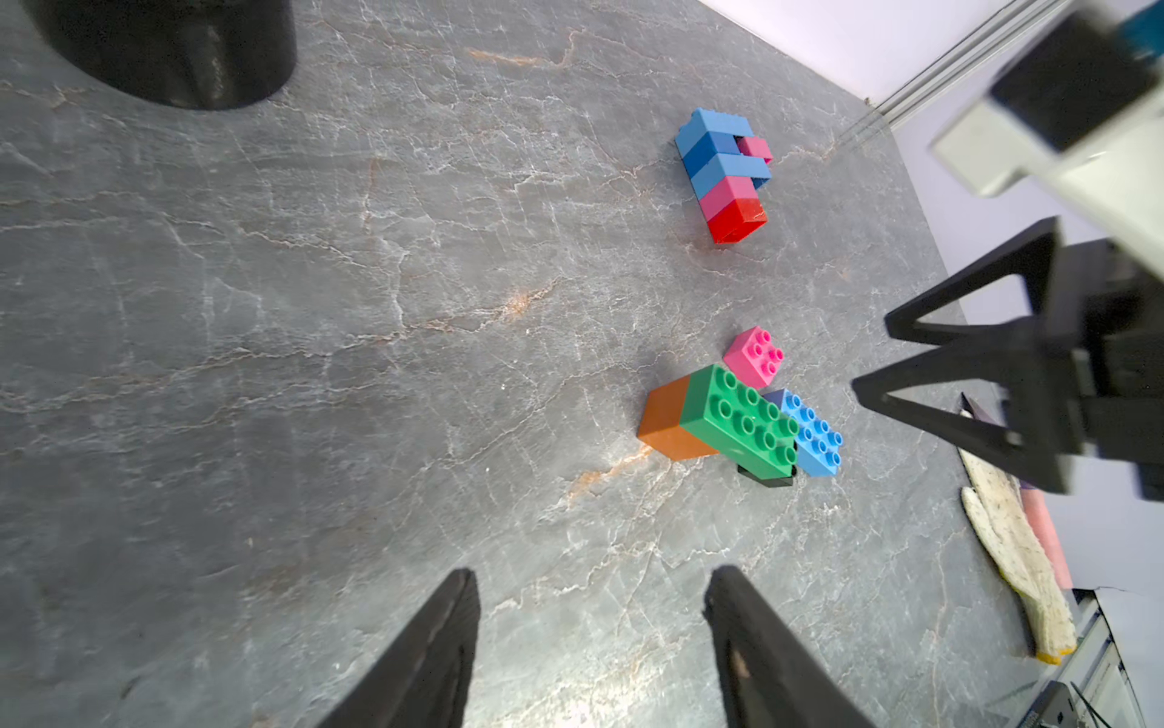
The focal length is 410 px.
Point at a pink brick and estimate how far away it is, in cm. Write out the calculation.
Location: (753, 357)
Opposite edges: (733, 342), (777, 371)
Size in the image = √((777 − 733)² + (371 − 342)²) = 53 px
Actual size ≈ 3.8 cm
Depth = focal length × actual size / size in the image = 410 × 3.8 / 53 = 29.4 cm
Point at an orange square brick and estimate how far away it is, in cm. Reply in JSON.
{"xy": [661, 431], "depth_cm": 23.1}
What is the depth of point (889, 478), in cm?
37.0
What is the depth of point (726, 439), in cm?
21.4
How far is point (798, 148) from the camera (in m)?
0.47
